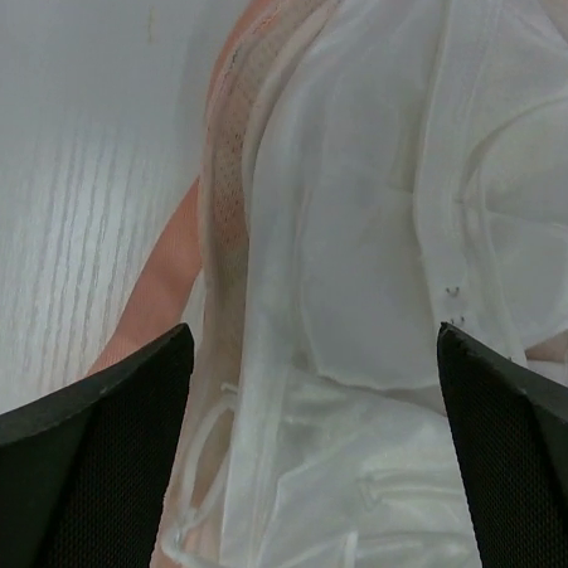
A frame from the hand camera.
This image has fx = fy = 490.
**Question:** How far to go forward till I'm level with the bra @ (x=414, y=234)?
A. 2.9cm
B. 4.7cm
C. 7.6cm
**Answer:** B

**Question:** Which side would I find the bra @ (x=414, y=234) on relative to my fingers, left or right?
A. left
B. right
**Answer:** B

